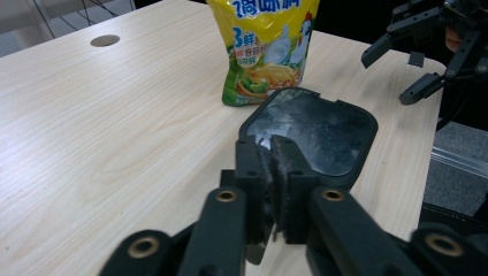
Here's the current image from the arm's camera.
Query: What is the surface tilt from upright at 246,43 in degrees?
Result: 2
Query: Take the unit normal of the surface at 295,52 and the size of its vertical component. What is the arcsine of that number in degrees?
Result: 8
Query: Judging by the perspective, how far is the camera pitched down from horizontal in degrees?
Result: 45
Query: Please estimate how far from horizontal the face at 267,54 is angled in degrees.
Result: 86
